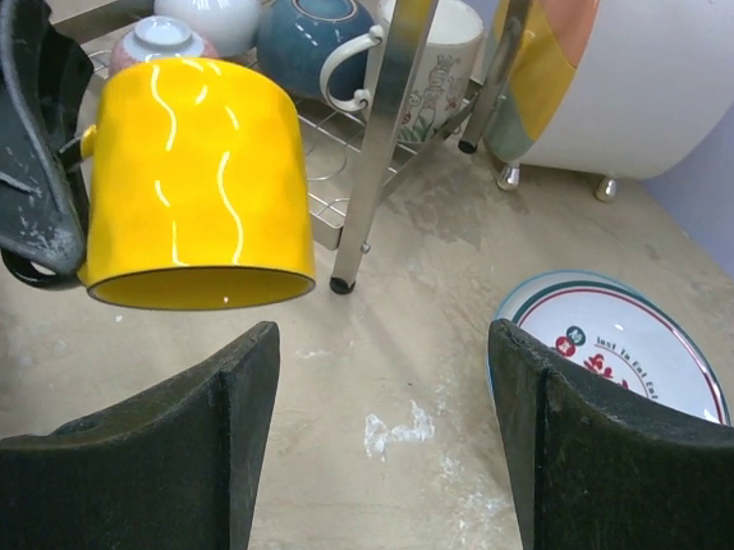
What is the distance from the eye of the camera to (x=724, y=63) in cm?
42.1

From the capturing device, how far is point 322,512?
0.35 m

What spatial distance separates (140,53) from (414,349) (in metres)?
0.36

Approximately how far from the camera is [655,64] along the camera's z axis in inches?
16.32

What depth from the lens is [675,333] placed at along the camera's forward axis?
0.43 meters

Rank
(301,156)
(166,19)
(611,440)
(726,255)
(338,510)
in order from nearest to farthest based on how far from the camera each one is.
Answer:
1. (611,440)
2. (301,156)
3. (338,510)
4. (166,19)
5. (726,255)

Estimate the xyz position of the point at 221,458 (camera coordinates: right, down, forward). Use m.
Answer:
(-0.029, 0.036, 0.099)

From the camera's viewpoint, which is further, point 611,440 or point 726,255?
point 726,255

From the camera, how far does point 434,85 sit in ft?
1.50

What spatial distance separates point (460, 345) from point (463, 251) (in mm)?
110

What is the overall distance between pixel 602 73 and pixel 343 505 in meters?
0.40

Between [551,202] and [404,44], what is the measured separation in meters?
0.36

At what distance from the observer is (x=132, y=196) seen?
0.568 ft

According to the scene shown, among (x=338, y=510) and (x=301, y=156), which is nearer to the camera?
(x=301, y=156)

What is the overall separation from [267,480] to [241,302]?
6.92 inches

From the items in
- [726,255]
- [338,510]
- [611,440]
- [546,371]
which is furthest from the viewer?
[726,255]

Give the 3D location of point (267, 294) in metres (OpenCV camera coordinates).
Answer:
(-0.046, 0.009, 0.238)

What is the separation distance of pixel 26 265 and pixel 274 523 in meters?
0.23

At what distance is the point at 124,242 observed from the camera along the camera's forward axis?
6.70 inches

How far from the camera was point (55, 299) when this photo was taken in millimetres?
410

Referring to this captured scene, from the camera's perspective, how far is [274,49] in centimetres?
51.3

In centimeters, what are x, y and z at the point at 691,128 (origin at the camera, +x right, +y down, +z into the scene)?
(31.2, -14.1, 46.8)

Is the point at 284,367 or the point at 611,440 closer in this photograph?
the point at 611,440
